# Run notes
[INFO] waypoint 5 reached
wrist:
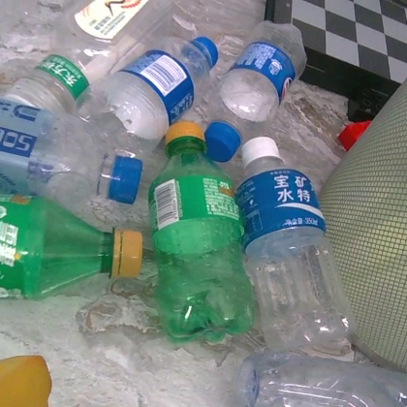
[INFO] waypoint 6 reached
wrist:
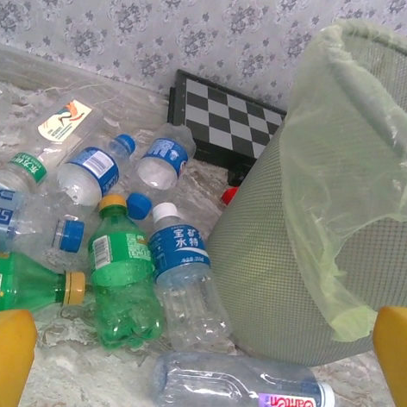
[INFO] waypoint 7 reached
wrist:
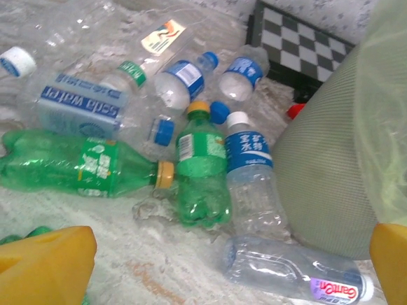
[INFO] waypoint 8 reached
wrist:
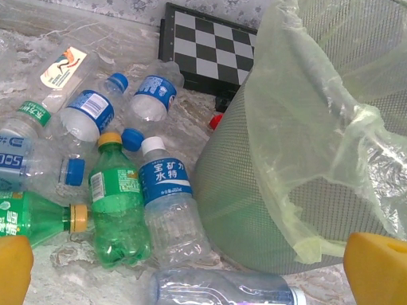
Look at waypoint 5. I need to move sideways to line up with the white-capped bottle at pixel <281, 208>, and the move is 3.0 cm right.
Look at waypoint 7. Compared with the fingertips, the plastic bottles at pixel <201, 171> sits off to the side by 3.2 cm left.
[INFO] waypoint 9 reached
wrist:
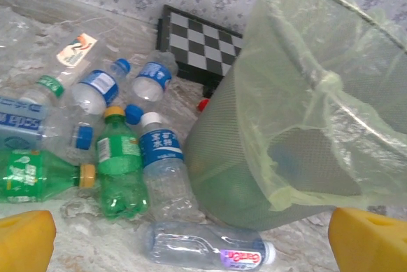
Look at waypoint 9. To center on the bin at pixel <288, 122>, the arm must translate right.
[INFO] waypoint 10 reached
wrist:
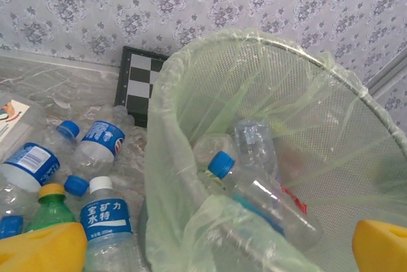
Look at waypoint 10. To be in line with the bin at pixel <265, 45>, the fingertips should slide 5.4 cm right.
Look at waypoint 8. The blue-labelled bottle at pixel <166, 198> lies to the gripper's left.
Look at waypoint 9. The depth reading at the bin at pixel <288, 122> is 21.1 cm.
